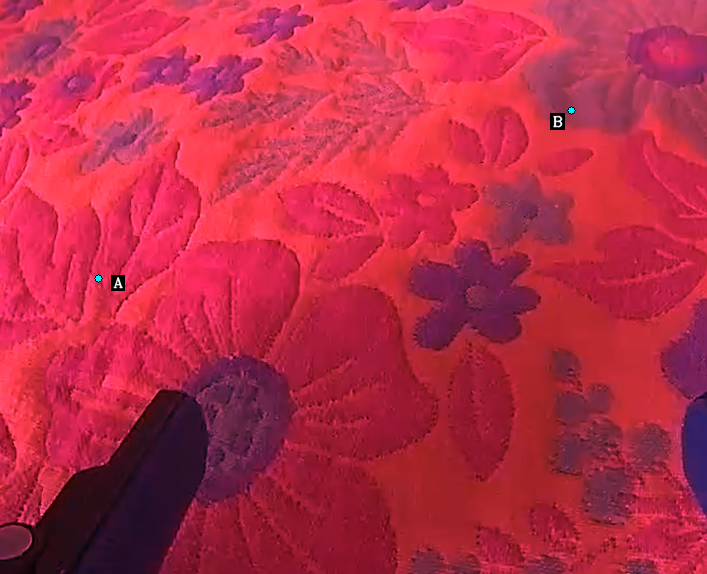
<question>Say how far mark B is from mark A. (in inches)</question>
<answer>About 6.3 inches apart.</answer>
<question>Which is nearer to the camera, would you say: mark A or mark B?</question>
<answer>That would be mark A.</answer>
